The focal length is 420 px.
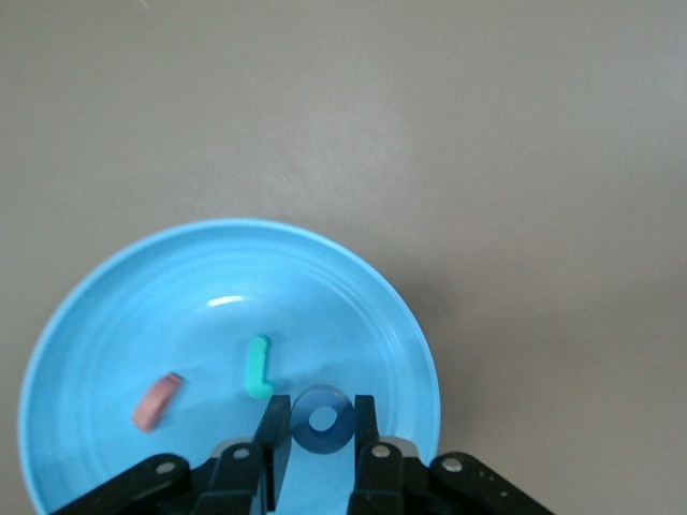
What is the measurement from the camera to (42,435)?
194 mm

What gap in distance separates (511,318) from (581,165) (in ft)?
0.32

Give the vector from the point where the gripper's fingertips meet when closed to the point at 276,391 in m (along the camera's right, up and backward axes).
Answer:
(-0.027, -0.007, -0.058)

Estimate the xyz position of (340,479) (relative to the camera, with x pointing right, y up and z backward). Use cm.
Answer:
(-0.3, -11.8, -22.5)

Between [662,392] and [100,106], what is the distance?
0.36 meters

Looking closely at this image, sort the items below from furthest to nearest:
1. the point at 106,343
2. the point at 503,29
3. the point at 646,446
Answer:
the point at 646,446 → the point at 503,29 → the point at 106,343

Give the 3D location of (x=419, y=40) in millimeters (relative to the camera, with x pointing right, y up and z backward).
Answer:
(40, 122, -227)

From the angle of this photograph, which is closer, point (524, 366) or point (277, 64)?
point (277, 64)

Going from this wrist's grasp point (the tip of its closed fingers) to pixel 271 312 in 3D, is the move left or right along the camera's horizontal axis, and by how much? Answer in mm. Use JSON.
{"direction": "left", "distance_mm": 30}

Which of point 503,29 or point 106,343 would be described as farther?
point 503,29

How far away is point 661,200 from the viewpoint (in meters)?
0.25

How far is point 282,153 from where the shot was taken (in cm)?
22.2

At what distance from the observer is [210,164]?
0.715 feet

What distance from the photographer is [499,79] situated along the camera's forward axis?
0.764ft

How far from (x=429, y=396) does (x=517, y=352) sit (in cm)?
6.7

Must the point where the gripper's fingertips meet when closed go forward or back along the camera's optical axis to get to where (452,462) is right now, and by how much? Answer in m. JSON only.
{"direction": "back", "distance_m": 0.056}

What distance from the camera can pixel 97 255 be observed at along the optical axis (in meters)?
0.21

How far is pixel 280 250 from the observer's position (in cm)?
21.1

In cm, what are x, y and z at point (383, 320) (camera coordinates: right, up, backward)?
(1.9, -3.0, -21.4)

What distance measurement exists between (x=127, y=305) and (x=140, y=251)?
31 mm

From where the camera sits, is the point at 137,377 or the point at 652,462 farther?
the point at 652,462

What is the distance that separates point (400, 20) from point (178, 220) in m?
0.16

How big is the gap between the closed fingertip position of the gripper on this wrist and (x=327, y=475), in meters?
0.08

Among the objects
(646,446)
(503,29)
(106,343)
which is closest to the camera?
(106,343)

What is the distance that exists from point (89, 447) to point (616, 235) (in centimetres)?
31.1

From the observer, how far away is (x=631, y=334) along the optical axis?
0.816ft

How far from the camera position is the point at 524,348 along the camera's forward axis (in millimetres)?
241
